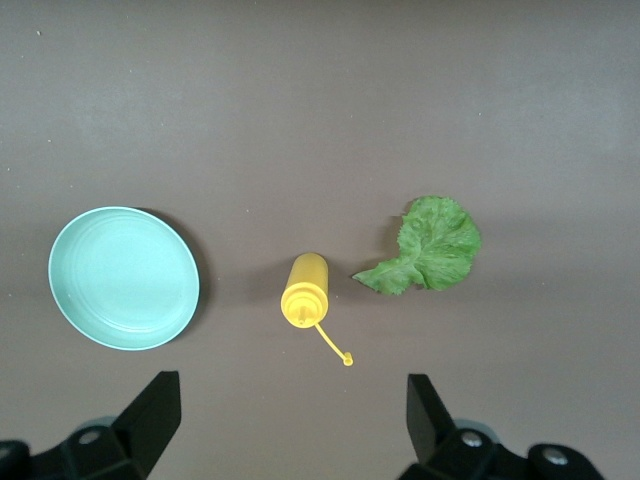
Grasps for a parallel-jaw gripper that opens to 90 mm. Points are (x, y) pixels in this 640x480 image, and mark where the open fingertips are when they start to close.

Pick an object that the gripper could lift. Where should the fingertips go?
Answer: [[277, 312], [336, 293]]

